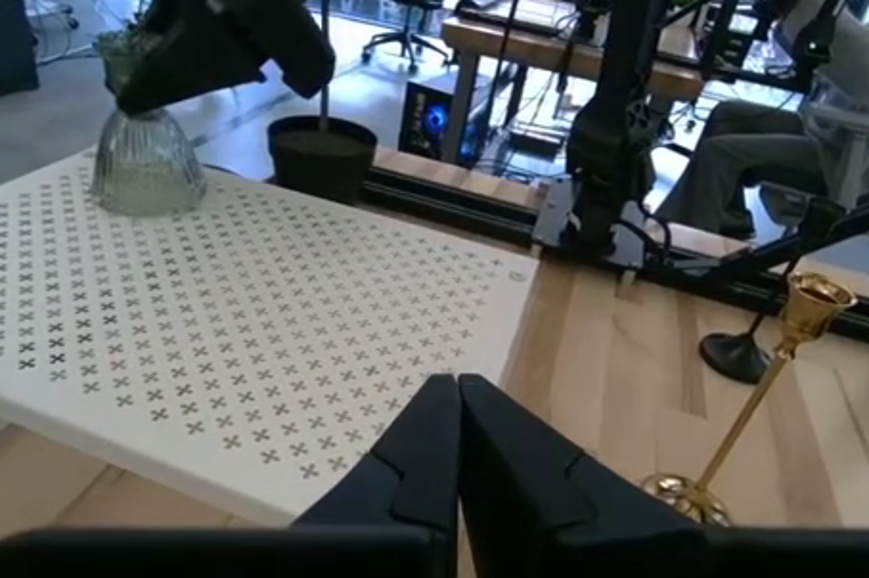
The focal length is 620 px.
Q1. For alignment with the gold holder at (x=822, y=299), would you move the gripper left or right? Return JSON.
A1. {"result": "right"}

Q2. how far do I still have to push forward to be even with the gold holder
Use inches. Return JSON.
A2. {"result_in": 8.2}

